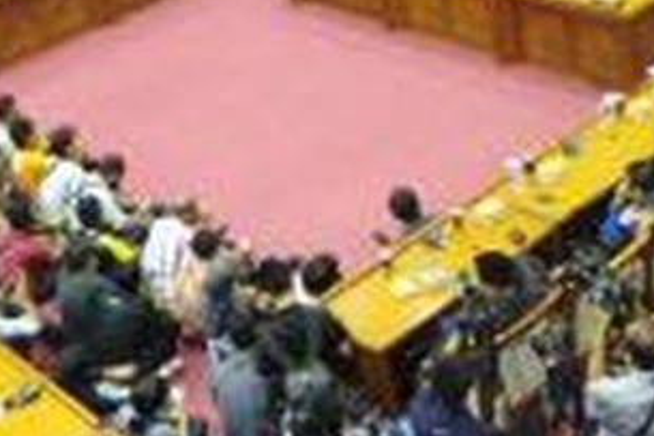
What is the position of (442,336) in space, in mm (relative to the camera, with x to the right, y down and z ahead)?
(647, 660, 9072)

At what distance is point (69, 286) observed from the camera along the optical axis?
32.4 feet

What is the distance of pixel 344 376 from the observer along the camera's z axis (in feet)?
30.9

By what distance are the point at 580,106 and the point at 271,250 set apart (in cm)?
289

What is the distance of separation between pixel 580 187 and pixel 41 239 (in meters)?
3.65

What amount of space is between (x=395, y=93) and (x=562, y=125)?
5.66 feet

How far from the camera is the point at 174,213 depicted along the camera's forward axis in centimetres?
1102

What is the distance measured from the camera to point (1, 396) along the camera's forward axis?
941 cm

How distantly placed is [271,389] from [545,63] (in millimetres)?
5859

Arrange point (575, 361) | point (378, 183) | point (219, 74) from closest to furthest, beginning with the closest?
point (575, 361), point (378, 183), point (219, 74)

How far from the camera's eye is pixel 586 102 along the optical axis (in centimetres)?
1318

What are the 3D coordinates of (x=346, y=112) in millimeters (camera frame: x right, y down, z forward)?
(169, -887, 13901)

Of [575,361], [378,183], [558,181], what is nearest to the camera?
[575,361]

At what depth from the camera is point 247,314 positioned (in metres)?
9.02

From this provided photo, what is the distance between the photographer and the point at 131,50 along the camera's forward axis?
15.9m

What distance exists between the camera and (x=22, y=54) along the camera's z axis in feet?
52.8

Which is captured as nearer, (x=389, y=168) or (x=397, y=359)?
(x=397, y=359)

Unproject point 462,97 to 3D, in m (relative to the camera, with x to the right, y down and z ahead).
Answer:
(1.14, -1.01, 13.70)

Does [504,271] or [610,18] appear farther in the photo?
[610,18]

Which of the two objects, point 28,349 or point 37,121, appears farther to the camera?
point 37,121

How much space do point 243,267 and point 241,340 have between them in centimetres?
99

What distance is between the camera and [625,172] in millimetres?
10519

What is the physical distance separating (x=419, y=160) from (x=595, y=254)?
4.08m
